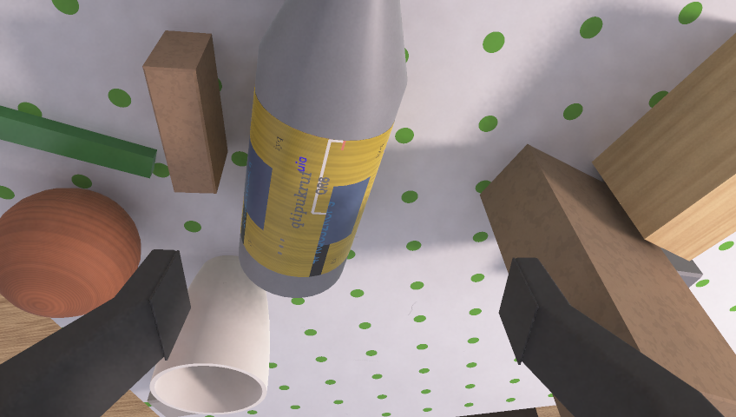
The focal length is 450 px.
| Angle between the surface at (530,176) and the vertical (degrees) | 0° |
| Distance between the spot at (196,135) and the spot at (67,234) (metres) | 0.07 m |
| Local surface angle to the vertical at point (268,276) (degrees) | 66° |
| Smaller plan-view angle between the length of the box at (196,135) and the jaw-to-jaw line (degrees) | 87° |
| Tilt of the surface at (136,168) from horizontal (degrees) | 0° |
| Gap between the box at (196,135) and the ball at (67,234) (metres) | 0.04 m |
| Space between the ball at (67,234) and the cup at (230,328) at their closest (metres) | 0.03 m |
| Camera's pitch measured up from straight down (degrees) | 44° |
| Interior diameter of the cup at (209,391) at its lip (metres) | 0.05 m |
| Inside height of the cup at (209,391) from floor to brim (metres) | 0.06 m |
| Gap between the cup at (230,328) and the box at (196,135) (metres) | 0.06 m |
